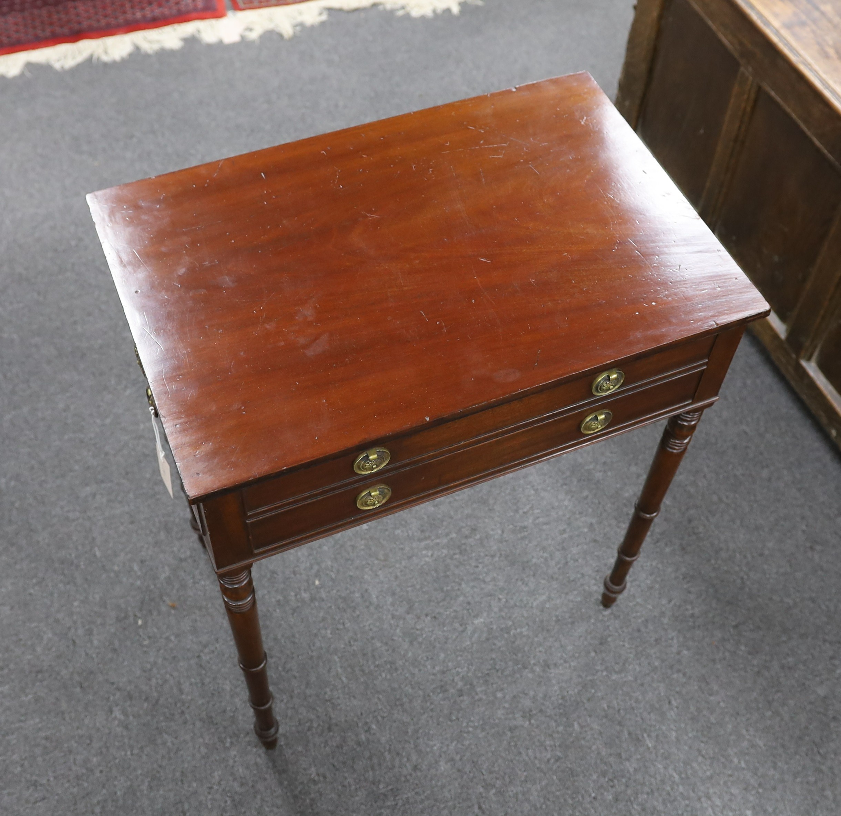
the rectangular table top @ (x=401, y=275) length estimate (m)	0.6
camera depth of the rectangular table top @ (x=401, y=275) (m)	1.6
